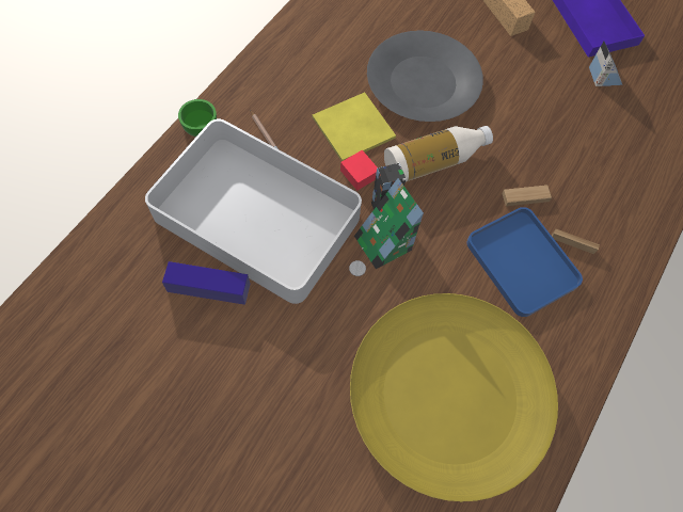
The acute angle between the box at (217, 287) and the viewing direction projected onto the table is 85 degrees.
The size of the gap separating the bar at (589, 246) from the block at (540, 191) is 56 mm.
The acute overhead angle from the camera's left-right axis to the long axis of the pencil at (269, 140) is 60 degrees.
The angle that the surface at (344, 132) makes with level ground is 0 degrees.
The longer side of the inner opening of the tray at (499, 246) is 144 mm.
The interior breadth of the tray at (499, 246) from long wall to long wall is 112 mm.
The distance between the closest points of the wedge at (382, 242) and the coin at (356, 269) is 11 mm.
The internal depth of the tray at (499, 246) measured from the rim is 11 mm.
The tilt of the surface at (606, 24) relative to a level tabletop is 0 degrees.
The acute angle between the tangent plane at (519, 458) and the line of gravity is 66 degrees.
